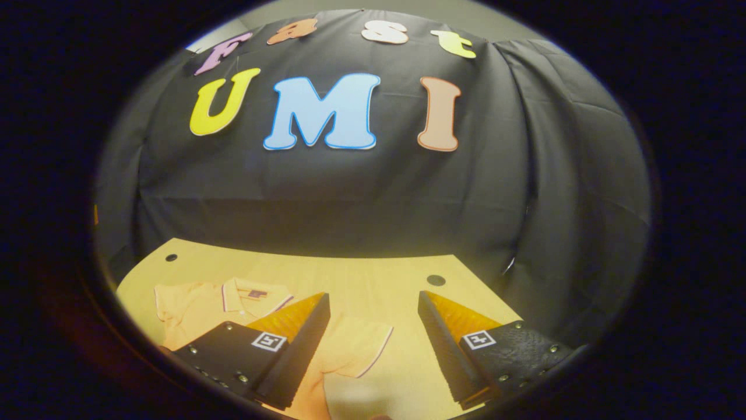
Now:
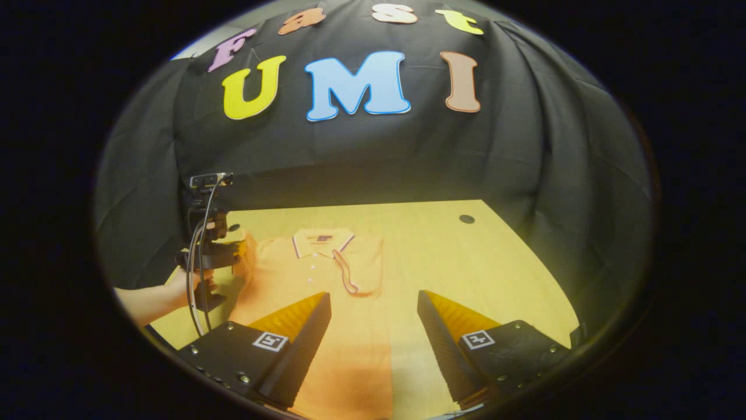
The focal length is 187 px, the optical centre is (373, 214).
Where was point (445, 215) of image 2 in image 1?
[409, 276]
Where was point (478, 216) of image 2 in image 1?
[450, 276]
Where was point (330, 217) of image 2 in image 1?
[268, 267]
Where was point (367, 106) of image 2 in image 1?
[328, 138]
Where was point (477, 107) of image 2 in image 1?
[453, 145]
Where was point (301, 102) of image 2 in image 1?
[261, 126]
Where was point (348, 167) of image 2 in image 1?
[297, 209]
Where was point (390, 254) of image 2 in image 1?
[330, 327]
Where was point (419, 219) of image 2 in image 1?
[374, 280]
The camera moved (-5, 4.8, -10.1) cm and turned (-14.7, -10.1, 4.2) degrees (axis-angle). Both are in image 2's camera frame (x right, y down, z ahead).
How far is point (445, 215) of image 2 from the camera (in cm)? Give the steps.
Match in image 1: (409, 276)
Lens distortion: too large to triangulate
Depth ≈ 58.0 cm
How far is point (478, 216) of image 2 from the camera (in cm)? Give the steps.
Match in image 1: (450, 276)
Lens distortion: too large to triangulate
Depth ≈ 56.4 cm
